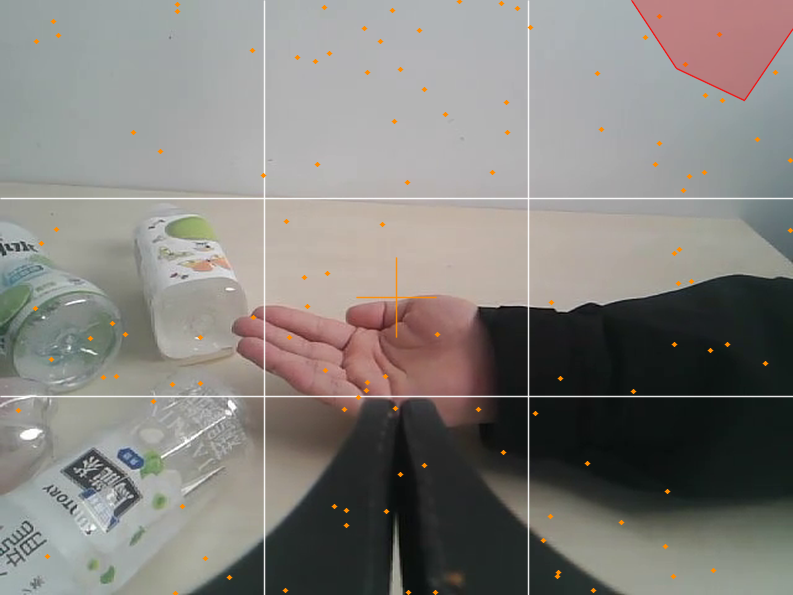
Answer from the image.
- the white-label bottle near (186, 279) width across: 2.4 inches
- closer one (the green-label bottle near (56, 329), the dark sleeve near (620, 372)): the dark sleeve
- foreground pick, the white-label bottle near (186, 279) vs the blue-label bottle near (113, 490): the blue-label bottle
